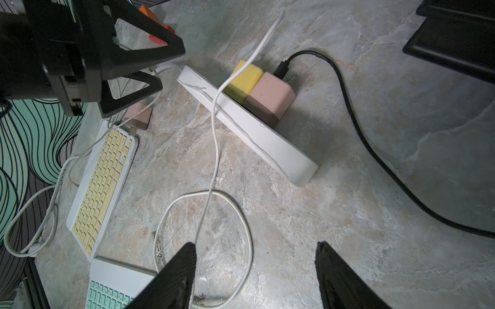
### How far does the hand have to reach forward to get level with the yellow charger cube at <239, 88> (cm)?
About 15.7 cm.

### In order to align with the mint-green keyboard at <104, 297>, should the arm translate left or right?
Left.

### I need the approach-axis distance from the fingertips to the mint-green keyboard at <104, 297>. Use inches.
About 4.0 in.

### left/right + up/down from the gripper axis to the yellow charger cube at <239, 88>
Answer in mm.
Left: 16 mm, then up: 59 mm.

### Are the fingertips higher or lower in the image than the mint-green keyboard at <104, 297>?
Higher.

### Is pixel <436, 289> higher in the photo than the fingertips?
No.

